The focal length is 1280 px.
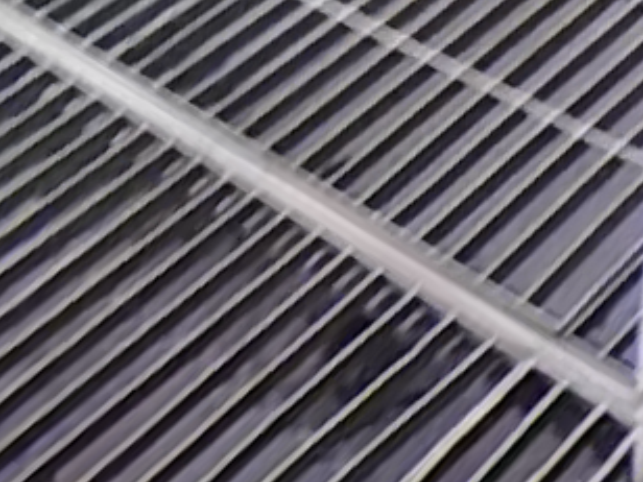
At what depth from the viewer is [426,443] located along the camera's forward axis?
42.65 inches

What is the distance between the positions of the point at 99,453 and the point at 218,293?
0.610ft

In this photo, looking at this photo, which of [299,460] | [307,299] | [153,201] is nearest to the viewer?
[299,460]

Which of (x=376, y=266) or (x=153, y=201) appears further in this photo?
(x=153, y=201)

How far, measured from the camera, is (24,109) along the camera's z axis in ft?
4.856

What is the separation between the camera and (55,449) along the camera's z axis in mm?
1150

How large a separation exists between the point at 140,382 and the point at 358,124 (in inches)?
14.41

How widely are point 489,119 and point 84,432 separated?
509mm

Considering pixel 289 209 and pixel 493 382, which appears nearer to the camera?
pixel 493 382

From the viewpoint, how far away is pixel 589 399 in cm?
106.7

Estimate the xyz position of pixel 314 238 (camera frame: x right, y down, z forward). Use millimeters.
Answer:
(-6, -2, 1239)

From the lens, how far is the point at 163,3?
1.571 meters

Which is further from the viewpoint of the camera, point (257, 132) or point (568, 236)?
point (257, 132)

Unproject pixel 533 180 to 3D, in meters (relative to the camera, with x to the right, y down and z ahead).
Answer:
(0.209, -0.060, 1.250)

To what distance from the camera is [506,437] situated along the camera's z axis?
42.26 inches

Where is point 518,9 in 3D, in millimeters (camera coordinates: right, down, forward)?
(219, -258, 1413)

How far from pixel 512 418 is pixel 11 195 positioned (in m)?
0.616

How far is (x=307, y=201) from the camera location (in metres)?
1.288

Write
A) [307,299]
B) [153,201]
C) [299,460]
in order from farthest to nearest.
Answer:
1. [153,201]
2. [307,299]
3. [299,460]

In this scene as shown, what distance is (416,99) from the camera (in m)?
1.365

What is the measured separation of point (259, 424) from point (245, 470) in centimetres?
4.8

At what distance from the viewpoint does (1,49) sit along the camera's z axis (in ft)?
5.049

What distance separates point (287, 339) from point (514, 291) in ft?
0.701
